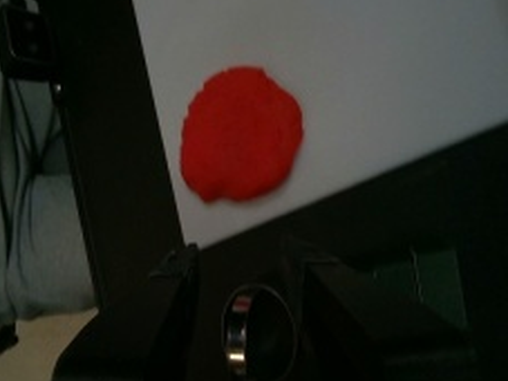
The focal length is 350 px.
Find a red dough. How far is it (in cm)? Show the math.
Position in the image: (242, 135)
Opposite edges: (182, 134), (300, 134)
Size in the image = 300 - 182 = 118 px
Real size ≈ 9.3 cm
Depth = focal length × real size / size in the image = 350 × 9.3 / 118 = 27.6 cm
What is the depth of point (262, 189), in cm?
26.1
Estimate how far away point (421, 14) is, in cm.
22.4
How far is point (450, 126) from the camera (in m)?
0.218
